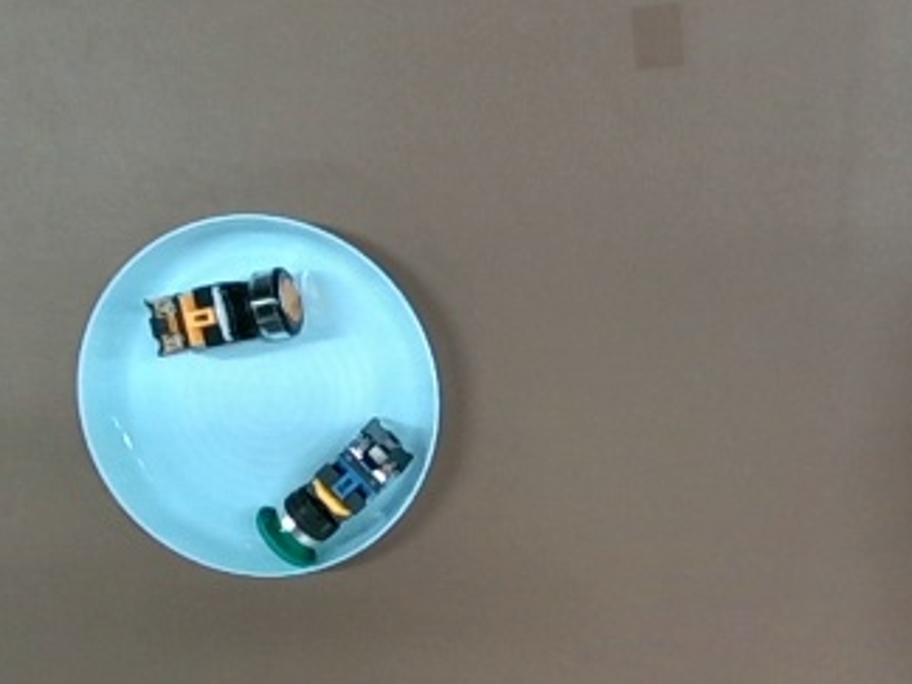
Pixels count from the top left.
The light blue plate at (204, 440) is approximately 7.2 inches in width.
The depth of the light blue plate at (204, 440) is 22.4 inches.
